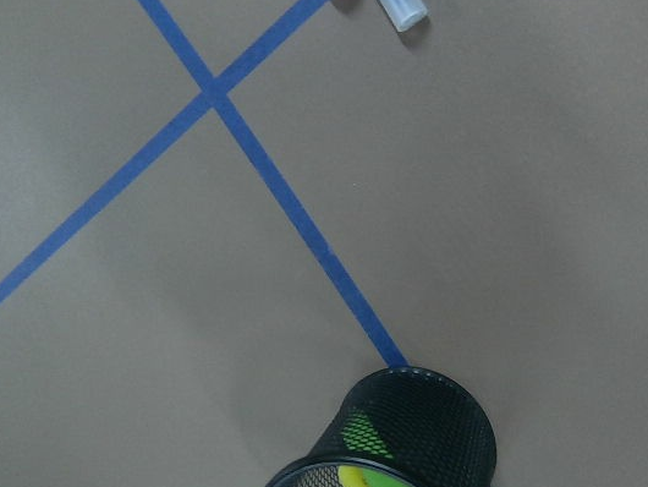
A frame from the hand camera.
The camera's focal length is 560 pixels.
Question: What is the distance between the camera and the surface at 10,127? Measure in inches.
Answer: 13.6 inches

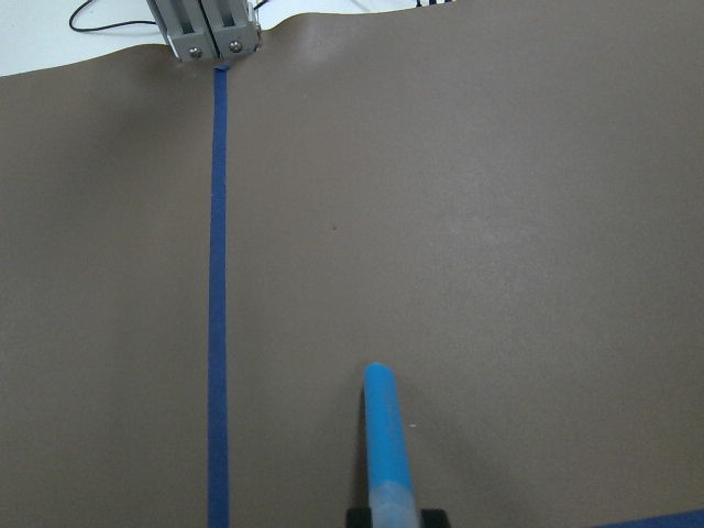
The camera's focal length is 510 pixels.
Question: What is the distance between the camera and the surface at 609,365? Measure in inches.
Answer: 10.1 inches

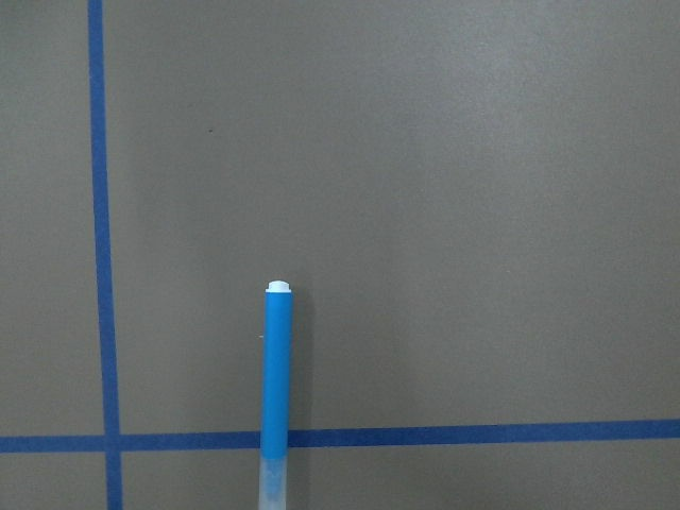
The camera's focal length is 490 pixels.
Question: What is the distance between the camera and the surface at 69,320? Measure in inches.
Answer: 12.0 inches

